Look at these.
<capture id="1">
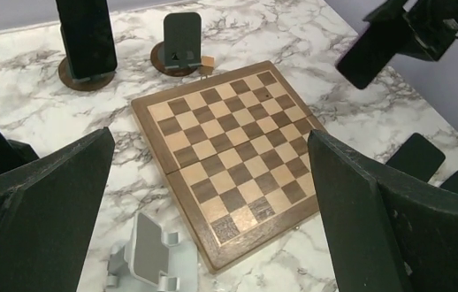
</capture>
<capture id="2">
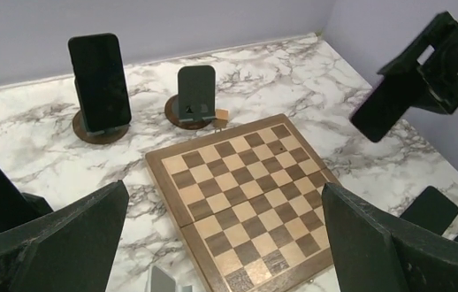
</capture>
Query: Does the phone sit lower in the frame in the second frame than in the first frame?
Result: yes
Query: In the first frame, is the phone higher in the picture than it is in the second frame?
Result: yes
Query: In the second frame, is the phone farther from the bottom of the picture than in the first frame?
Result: no
